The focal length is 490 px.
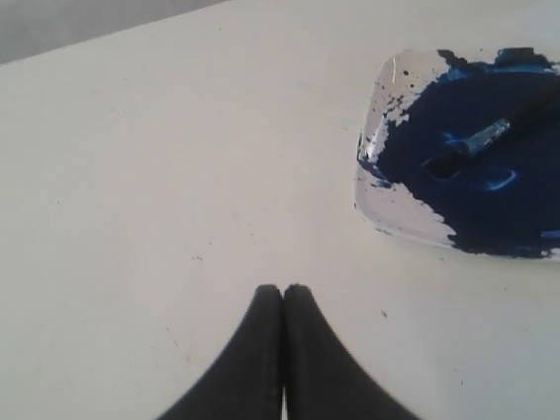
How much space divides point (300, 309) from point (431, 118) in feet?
0.966

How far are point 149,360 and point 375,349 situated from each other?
0.127 meters

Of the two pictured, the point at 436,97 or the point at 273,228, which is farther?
the point at 436,97

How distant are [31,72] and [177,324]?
0.347 meters

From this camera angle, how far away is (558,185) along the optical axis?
0.313 meters

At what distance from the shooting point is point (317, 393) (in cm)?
7.4

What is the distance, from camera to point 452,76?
382mm

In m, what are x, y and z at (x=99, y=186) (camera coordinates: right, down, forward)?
(-0.143, -0.018, 0.384)

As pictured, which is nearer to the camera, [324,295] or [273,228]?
[324,295]

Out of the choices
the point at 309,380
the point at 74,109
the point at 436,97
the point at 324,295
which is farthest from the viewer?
the point at 74,109

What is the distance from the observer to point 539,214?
301 millimetres

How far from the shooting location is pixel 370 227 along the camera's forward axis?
323 millimetres

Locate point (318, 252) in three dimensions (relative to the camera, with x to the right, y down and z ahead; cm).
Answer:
(2.5, 2.7, 31.5)

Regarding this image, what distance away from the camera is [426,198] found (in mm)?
319

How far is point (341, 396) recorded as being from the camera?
7.3 cm

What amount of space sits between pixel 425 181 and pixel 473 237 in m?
0.051

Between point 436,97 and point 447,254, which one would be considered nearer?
point 447,254

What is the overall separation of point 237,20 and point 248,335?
1.529ft

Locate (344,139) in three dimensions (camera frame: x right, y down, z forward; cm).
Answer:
(5.0, -5.5, 37.7)

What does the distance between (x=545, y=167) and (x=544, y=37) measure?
150 millimetres

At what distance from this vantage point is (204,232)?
13.37 inches

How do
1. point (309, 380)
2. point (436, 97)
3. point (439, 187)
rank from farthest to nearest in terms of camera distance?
point (436, 97), point (439, 187), point (309, 380)

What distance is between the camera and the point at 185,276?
317mm
